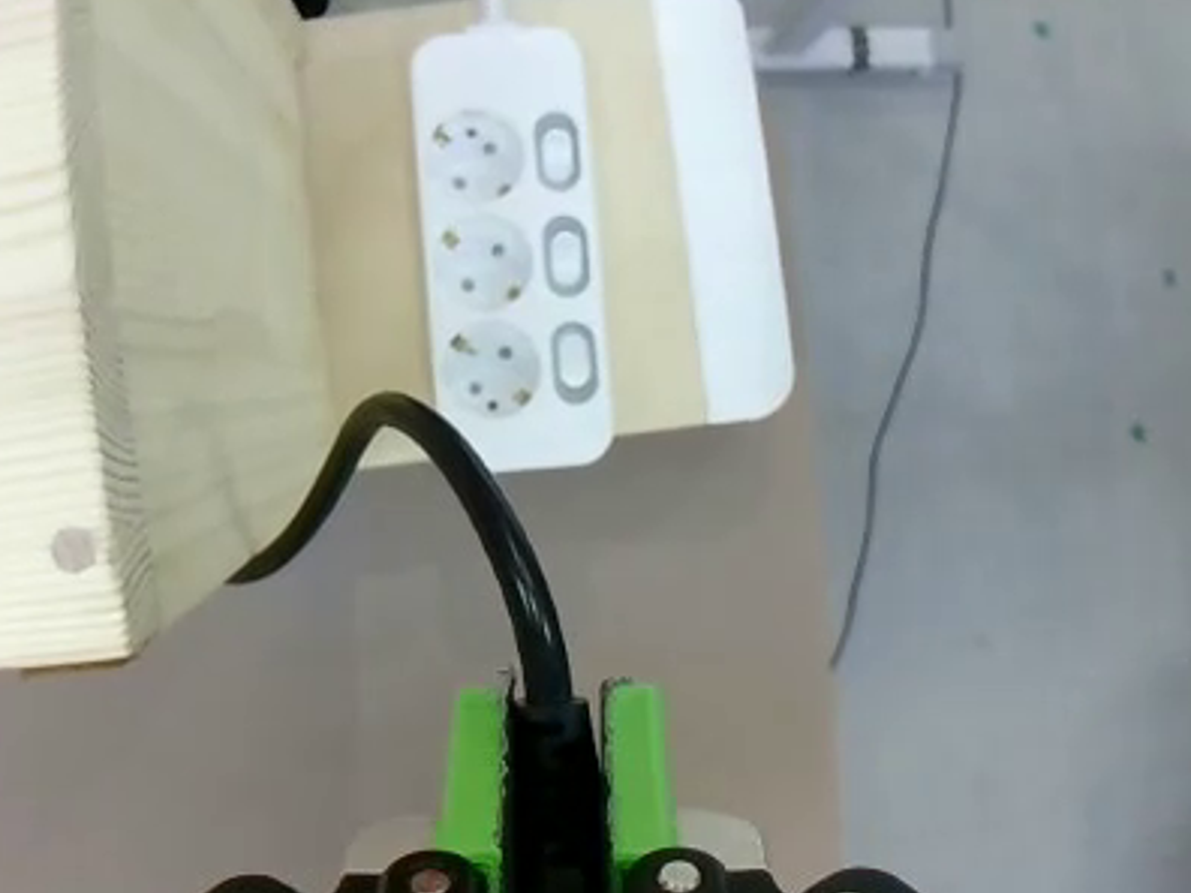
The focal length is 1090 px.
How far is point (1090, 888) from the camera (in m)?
1.524
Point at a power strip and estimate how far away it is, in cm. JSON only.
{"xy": [503, 133], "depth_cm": 41.3}
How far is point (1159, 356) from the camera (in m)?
1.469
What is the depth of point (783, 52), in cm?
137.4
